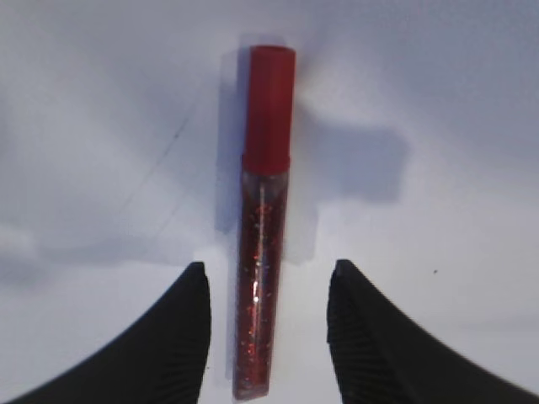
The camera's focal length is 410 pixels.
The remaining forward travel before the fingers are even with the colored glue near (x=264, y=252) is 0.9 cm.
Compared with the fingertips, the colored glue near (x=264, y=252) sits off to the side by 0.1 cm to the left.
